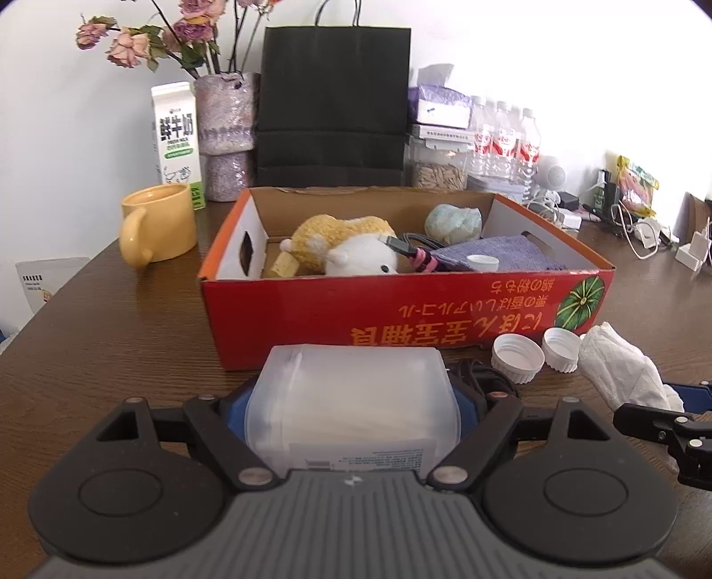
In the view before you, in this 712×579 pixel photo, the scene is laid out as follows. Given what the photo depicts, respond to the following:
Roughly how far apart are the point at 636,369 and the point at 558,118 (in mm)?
710

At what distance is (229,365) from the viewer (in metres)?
0.207

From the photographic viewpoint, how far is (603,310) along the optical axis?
0.990ft

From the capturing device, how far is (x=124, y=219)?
0.318 metres

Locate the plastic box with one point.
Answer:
(354, 401)

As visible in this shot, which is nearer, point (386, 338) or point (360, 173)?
point (386, 338)

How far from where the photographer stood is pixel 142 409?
80 millimetres

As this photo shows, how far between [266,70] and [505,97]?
0.487 metres

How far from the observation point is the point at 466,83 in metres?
0.552

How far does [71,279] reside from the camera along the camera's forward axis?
312 mm

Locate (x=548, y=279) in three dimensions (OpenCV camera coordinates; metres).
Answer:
(0.140, -0.013, 0.211)

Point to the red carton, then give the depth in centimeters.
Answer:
(401, 307), 20.1 centimeters

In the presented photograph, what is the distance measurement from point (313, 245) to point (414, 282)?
13.8 centimetres

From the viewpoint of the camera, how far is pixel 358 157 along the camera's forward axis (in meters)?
0.533

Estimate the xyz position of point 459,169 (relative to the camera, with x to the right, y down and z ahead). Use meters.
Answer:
(0.190, -0.229, 0.547)

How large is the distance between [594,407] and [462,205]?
0.304 metres

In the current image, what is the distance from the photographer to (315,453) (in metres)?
0.092

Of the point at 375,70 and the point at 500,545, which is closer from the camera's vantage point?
the point at 500,545

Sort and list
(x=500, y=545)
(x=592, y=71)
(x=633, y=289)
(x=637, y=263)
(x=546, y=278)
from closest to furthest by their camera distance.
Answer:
(x=500, y=545) < (x=546, y=278) < (x=633, y=289) < (x=637, y=263) < (x=592, y=71)
